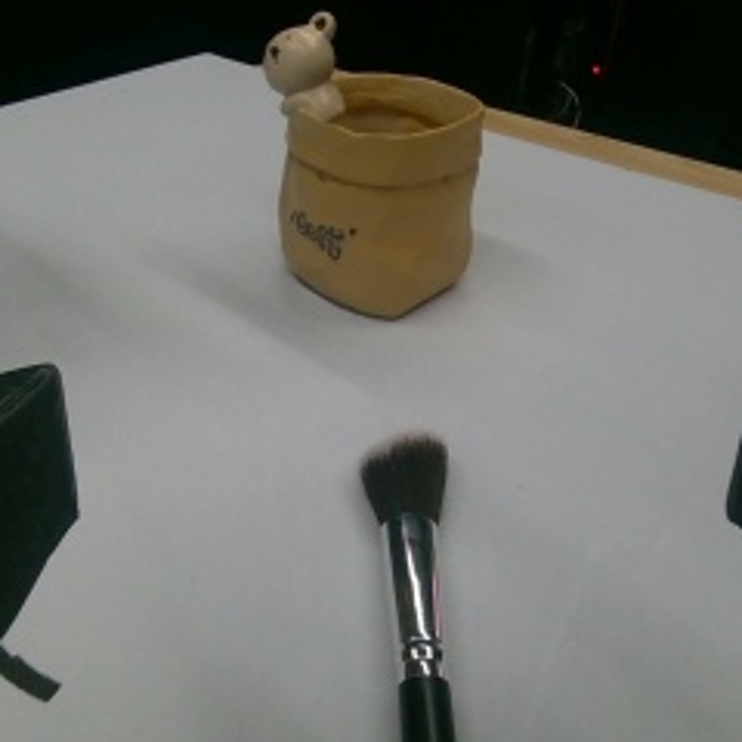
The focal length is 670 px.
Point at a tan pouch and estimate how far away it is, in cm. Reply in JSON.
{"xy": [381, 168], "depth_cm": 23.7}
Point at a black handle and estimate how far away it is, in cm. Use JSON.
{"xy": [425, 690], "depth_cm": 14.8}
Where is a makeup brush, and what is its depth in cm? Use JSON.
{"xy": [403, 471], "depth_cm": 19.4}
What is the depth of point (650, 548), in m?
0.190
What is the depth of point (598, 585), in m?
0.181
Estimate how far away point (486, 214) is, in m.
0.356
